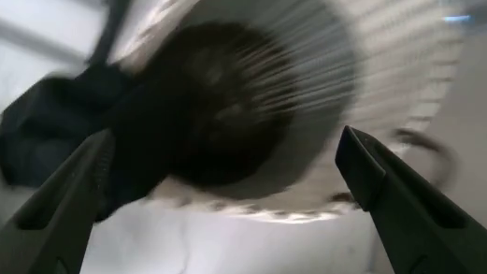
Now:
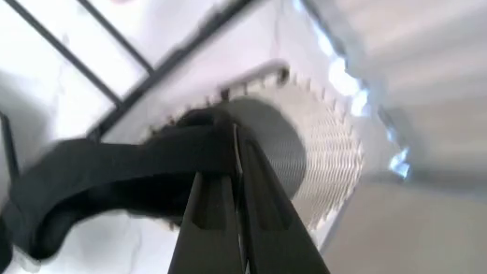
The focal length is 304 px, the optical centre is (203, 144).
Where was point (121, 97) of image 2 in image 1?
[88, 57]
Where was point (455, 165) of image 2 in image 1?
out of view
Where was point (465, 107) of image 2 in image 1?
out of view
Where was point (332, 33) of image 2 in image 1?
out of view
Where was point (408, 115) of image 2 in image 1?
out of view
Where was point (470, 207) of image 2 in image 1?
out of view
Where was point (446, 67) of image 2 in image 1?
out of view
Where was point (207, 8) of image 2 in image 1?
out of view
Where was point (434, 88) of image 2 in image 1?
out of view
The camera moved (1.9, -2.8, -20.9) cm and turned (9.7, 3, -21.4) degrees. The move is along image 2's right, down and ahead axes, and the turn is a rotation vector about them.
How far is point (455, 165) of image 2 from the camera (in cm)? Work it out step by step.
In image 1: out of view, so can't triangulate
Depth ≈ 130.4 cm
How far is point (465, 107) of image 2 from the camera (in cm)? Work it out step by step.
In image 1: out of view, so can't triangulate
Depth ≈ 109.3 cm
